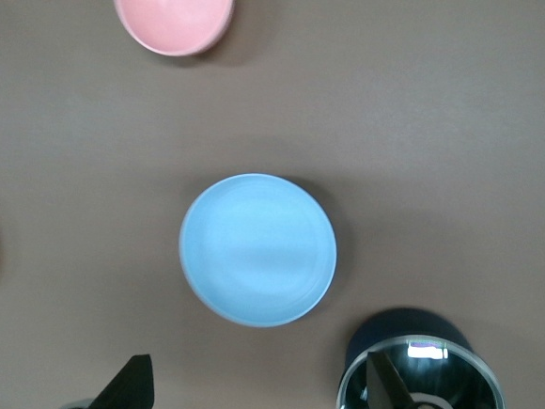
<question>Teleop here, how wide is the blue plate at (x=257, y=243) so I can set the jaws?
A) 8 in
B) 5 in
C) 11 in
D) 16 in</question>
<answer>A) 8 in</answer>
